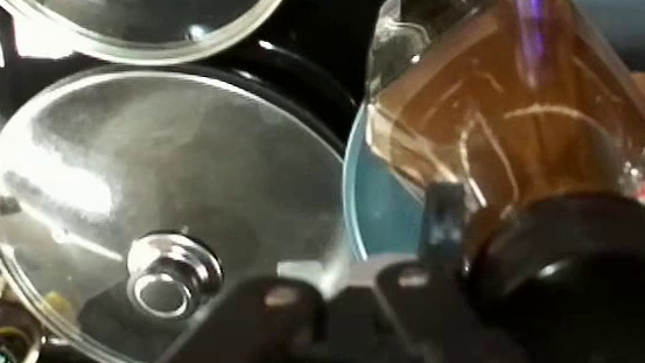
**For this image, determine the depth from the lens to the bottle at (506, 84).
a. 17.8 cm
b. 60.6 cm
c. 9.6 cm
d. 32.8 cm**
a

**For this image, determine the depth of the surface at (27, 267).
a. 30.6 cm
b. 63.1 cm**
b

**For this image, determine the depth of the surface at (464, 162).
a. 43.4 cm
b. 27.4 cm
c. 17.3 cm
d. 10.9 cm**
c

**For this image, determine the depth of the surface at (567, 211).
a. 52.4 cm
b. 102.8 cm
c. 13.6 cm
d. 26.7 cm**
c

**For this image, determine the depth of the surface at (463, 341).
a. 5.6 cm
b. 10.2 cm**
b

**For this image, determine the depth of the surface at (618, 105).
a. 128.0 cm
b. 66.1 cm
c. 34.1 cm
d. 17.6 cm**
d

